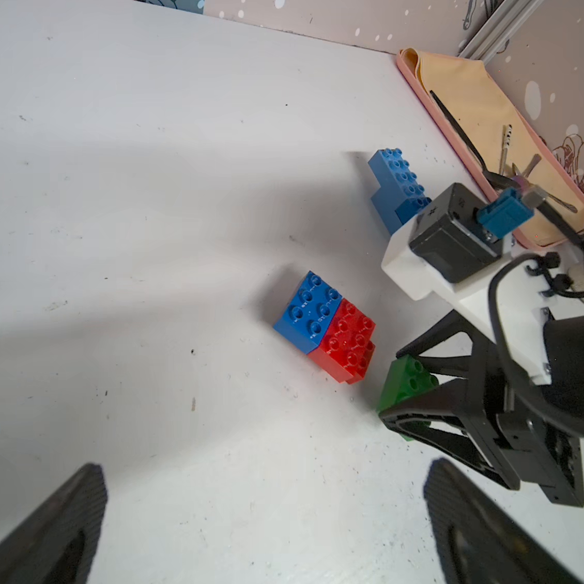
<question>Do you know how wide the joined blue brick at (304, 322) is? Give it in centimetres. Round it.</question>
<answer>roughly 3 cm</answer>
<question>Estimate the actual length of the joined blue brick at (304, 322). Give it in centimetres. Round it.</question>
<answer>Estimated 5 cm.</answer>
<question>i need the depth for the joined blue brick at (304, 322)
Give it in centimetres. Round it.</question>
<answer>Maybe 25 cm.</answer>
